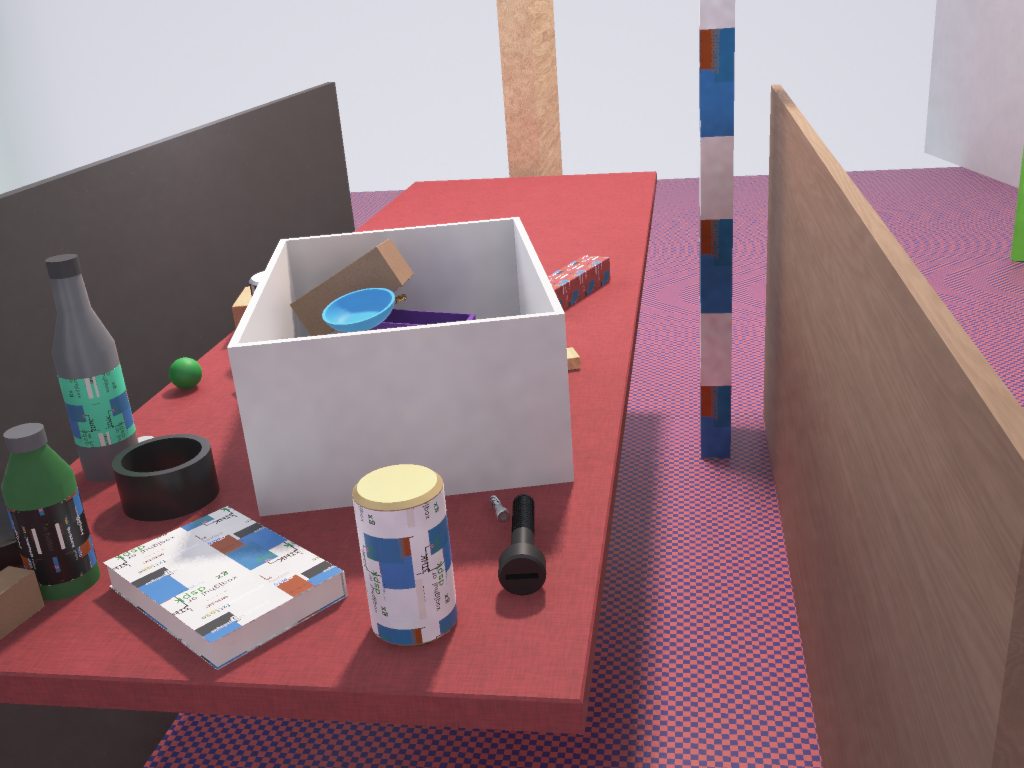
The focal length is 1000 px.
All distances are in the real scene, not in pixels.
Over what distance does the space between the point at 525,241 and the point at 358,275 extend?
19.4cm

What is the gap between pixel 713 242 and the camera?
216.3 cm

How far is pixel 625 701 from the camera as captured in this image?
1.607 metres

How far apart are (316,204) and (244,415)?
4.798ft

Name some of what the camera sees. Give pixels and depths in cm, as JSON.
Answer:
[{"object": "book", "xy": [225, 584], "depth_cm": 79.7}, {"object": "bolt", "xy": [499, 509], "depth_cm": 90.1}]

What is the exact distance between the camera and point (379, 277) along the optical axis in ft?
3.711

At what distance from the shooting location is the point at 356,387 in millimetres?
908

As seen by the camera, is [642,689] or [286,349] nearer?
[286,349]

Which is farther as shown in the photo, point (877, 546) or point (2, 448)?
point (2, 448)

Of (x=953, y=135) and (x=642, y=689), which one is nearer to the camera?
(x=642, y=689)

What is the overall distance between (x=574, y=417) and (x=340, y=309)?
11.18 inches

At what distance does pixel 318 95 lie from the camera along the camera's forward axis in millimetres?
2305

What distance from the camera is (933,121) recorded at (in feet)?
17.839

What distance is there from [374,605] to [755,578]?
1.303 m

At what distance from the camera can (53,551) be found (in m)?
0.823

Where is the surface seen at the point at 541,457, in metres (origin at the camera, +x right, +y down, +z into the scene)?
(0.028, 0.070, 0.952)

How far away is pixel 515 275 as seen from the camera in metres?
1.291

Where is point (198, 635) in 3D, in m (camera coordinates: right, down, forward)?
(-0.232, 0.186, 0.744)
